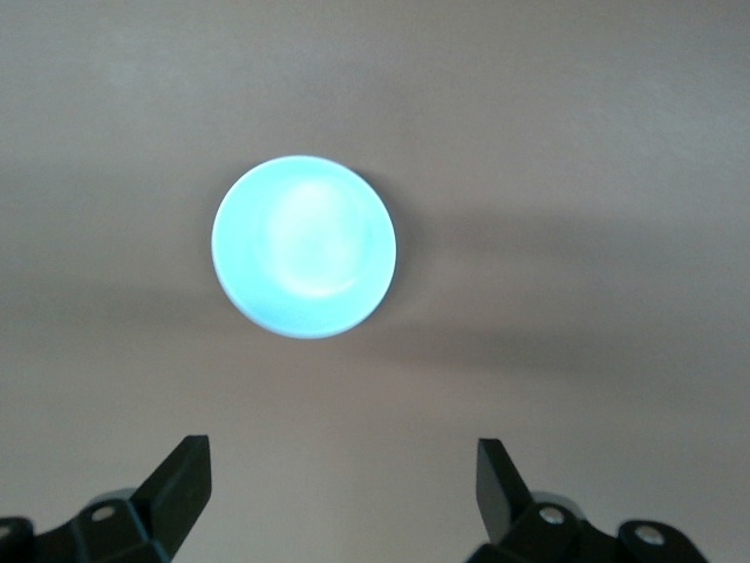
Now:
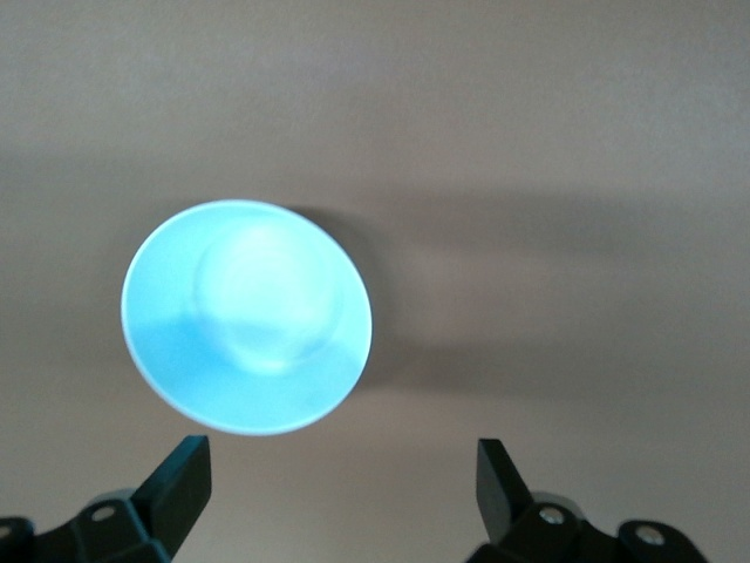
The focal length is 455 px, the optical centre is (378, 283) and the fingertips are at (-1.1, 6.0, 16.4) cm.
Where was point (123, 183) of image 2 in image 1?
[208, 148]
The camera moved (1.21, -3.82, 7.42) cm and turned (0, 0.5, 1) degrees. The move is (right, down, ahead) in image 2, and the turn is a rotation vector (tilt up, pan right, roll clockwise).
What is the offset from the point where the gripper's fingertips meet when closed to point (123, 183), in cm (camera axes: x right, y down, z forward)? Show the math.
In image 1: (208, 148)
Lens distortion: small
With the camera's turn undone = (208, 148) rotated by (0, -0.5, -1) degrees = (201, 151)
Disparity in x = 201 - 123 = 78 px
Pixels from centre = 201 - 378 = -177 px
Depth = (focal length * move right - pixels from centre * move ahead) / disparity = (455 * 1.21 - (-177) * 7.42) / 78 = (550.55 - (-1313.34)) / 78 = 1863.89 / 78 = 23.9 cm
Right of the camera: about -13.6 cm
Down from the camera: about -5.3 cm
Offset = (right, down, depth) - fingertips = (-13.6, -5.3, 23.9) - (-1.1, 6.0, 16.4) = (-12.5, -11.3, 7.5) cm
Would closing now pinch that exact spot? no
